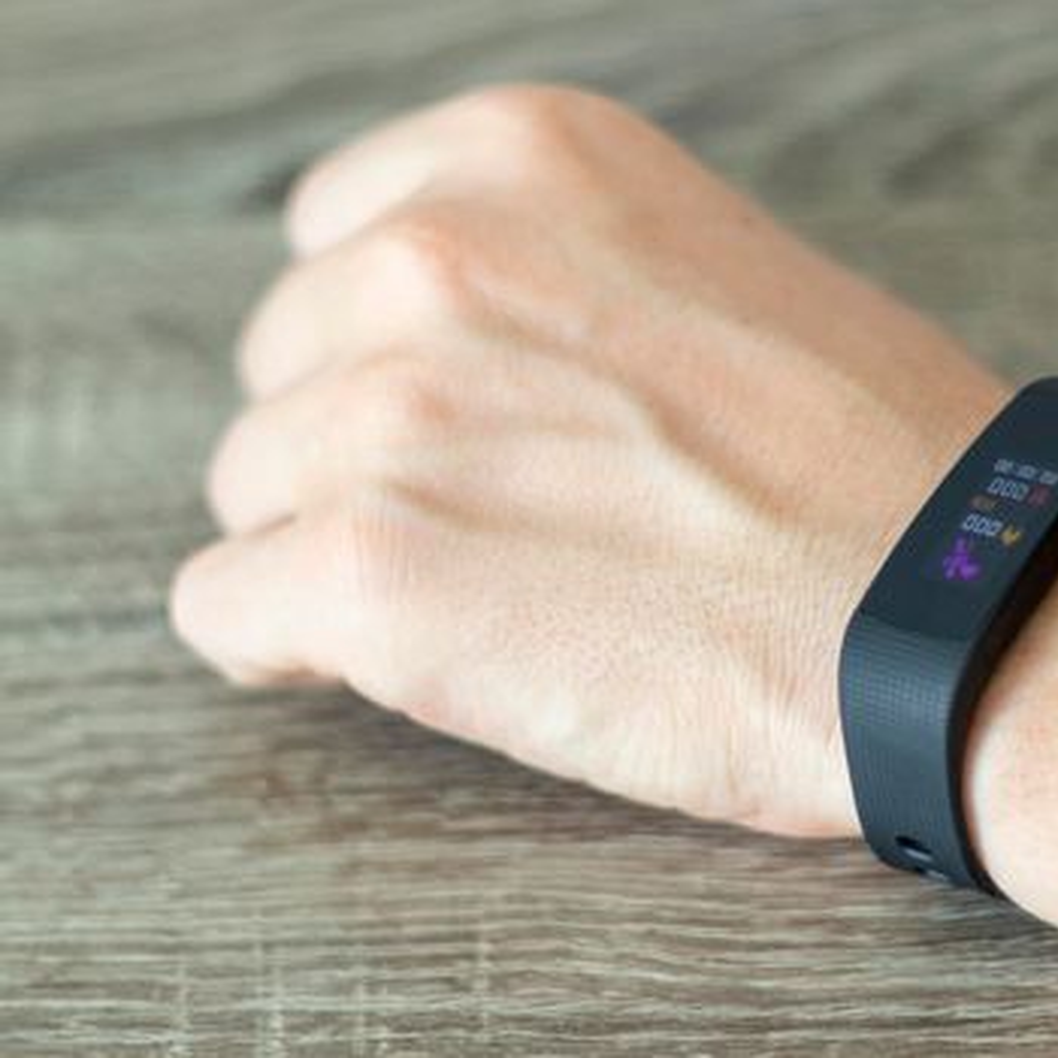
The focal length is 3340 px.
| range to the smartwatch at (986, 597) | 40cm. |
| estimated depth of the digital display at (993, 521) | 40cm. |
